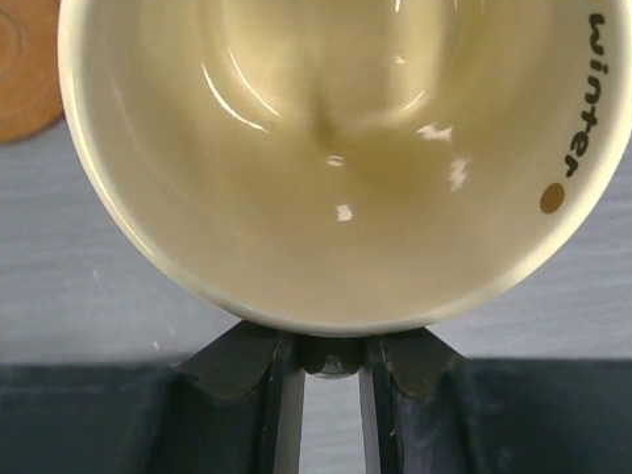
Q1. I'm checking: point <241, 224> further than 0.3 metres from the camera? Answer yes or no.
A1. no

Q2. What depth would a depth sensor at the camera report for point <381, 374>, in meters? Just the number.
A2. 0.077

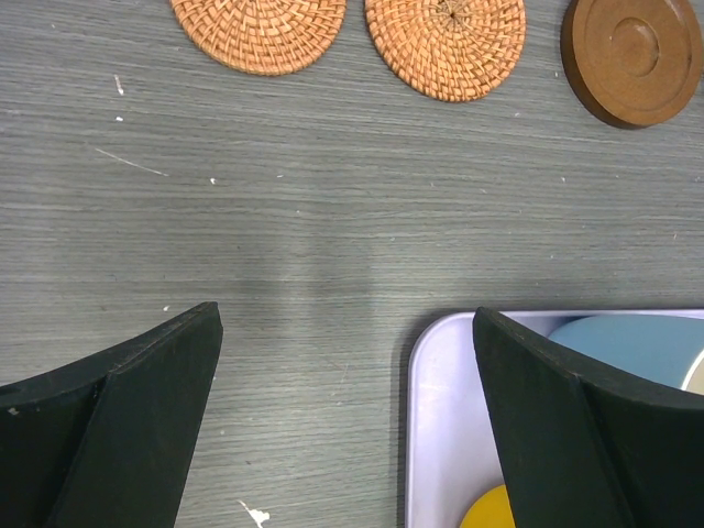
Q3. I'm checking: point <117, 342> further than 0.1 metres from the camera? Answer yes or no.
A3. yes

Q4. What depth would a depth sensor at the camera report for point <502, 260>, in meters? Just the number.
A4. 0.276

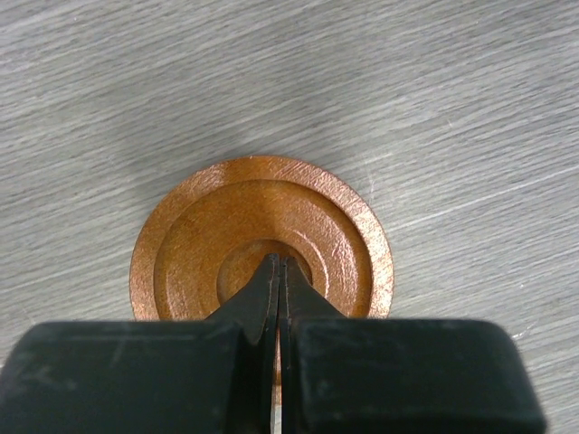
Q5. I'm checking: point <541, 348> further than 0.09 metres from the camera? Answer yes or no.
A5. yes

Q6. What depth would a depth sensor at the camera report for point <60, 259>, in meters? Just the number.
A6. 0.151

